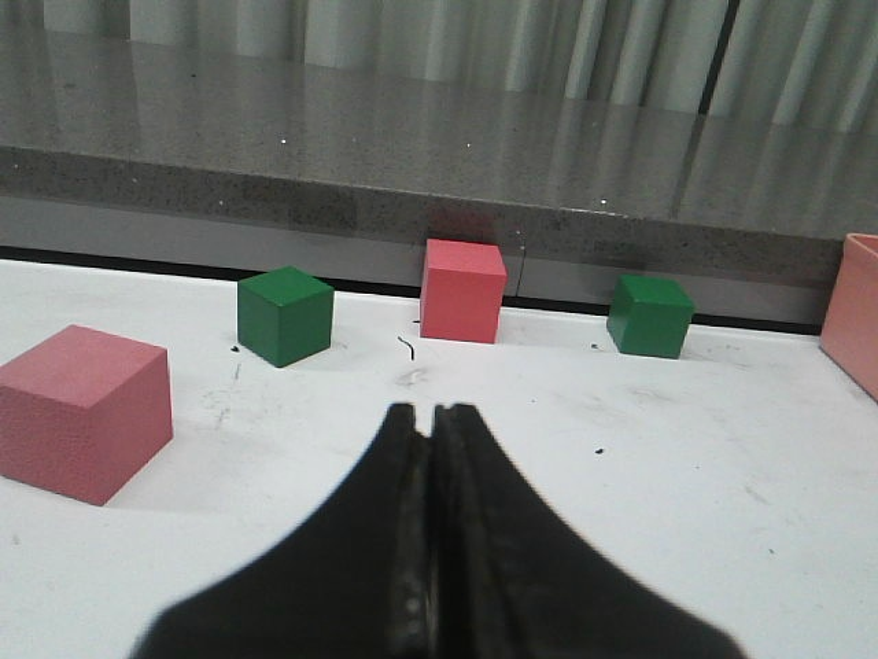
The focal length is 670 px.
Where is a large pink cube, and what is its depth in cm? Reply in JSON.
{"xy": [84, 411], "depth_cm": 31.1}
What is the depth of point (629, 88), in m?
1.145
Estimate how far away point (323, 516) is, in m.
0.075
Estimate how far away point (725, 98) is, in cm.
115.8
